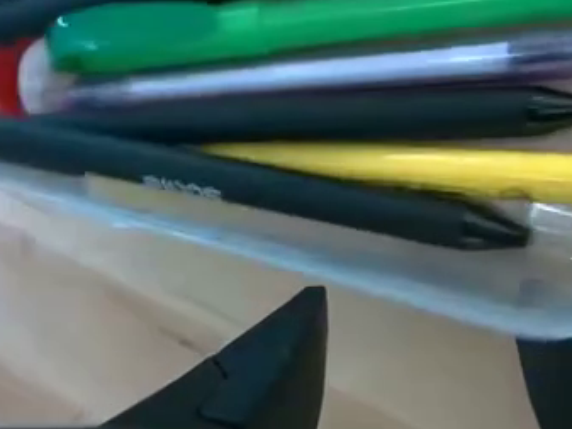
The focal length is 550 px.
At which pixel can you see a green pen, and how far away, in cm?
[348, 17], 10.5 cm

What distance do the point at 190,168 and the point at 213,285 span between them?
0.05 m

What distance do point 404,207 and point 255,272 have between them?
0.192 ft

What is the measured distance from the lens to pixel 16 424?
208 millimetres

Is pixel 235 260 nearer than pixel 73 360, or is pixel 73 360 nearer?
pixel 235 260

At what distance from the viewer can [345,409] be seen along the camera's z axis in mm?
131

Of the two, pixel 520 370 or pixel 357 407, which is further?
pixel 357 407

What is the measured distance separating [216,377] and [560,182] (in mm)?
62

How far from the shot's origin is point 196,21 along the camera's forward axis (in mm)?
120

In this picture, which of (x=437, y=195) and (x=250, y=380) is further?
(x=437, y=195)

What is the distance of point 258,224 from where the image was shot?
0.14 metres

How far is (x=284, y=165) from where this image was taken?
4.36 inches

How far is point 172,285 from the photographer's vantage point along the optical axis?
162 mm

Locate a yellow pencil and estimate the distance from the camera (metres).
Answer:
(425,170), 0.096 metres

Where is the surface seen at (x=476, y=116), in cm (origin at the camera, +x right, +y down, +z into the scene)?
(3.3, -1.7, 9.3)

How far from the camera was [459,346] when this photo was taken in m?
0.11

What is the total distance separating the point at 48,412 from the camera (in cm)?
19.8

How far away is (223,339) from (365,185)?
0.234ft

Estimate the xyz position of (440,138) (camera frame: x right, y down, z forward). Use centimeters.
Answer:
(2.8, -1.4, 9.8)
